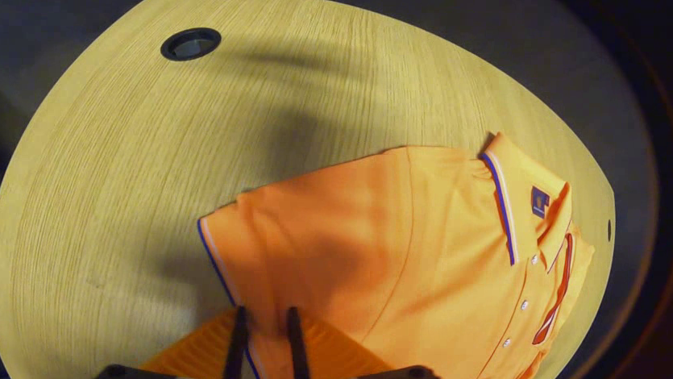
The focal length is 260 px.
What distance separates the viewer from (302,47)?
7.53 inches

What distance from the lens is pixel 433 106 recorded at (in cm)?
21.1

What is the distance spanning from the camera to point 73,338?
3.13 inches

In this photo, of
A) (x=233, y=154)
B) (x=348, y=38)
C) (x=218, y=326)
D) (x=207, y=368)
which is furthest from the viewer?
(x=348, y=38)

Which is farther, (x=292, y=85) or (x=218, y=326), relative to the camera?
(x=292, y=85)

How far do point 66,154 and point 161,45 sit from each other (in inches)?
5.49

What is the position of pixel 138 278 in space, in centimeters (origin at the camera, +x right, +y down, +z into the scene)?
(-11.8, 6.2, 11.4)

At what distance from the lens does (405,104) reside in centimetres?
20.2

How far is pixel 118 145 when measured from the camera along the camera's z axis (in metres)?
0.130

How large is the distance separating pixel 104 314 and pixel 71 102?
207 millimetres

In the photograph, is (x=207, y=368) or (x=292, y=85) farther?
(x=292, y=85)

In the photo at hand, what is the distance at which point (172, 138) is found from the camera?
143 mm

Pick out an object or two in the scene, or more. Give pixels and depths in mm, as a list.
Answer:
- wooden table [114, 176]: 124 mm
- orange polo shirt [396, 256]: 164 mm

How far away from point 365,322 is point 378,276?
1.41 inches

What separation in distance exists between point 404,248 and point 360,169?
6.6 centimetres

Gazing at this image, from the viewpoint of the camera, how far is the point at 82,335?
0.277 ft

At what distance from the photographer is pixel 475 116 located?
0.741 ft

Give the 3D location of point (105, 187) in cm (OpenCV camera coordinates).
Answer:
(-15.0, -0.5, 12.0)
